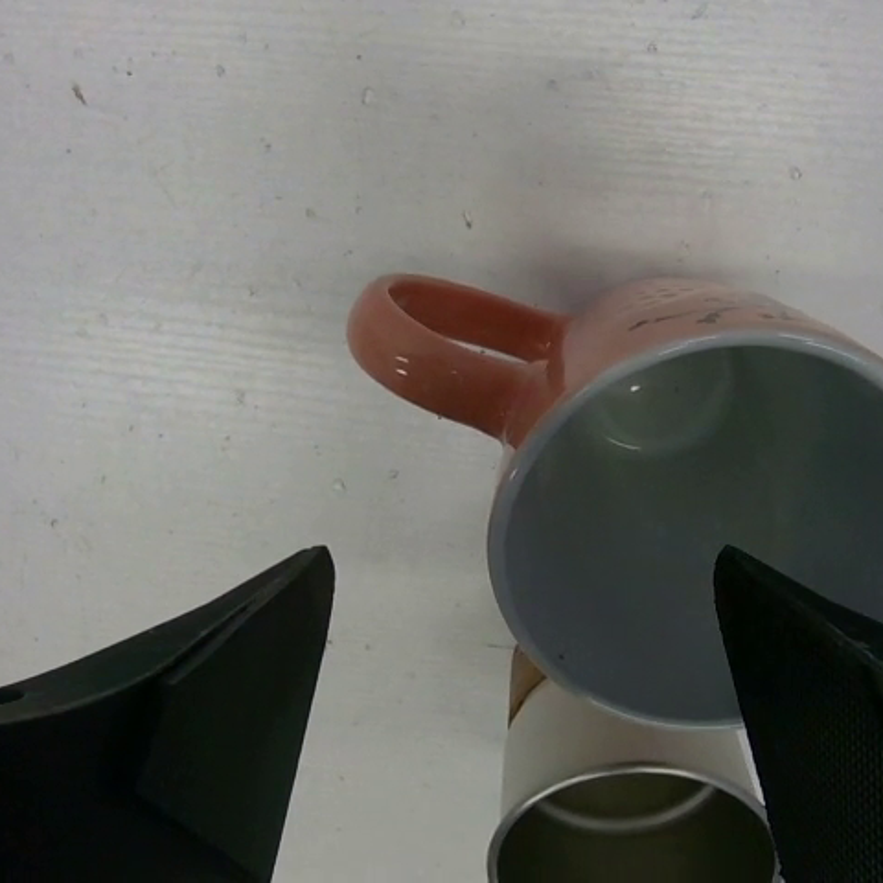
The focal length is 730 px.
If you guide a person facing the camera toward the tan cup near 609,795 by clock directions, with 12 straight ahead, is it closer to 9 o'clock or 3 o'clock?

9 o'clock.

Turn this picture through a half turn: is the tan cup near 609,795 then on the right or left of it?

Left.

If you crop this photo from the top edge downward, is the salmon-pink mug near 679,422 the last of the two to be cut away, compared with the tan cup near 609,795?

No.

